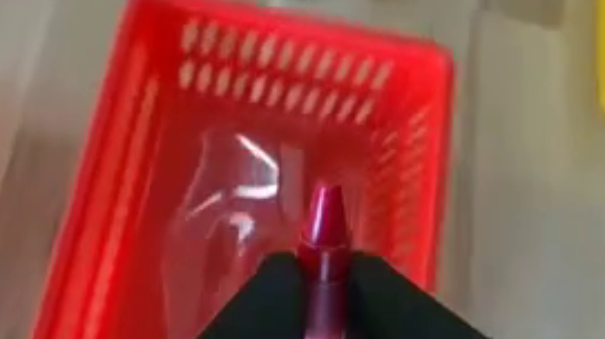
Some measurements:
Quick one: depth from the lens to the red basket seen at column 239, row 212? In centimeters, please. ~27.7 centimeters
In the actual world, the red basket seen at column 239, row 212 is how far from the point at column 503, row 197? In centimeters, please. ~10.7 centimeters
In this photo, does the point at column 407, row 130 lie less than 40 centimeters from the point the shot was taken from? Yes
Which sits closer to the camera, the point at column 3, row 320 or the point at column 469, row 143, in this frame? The point at column 3, row 320
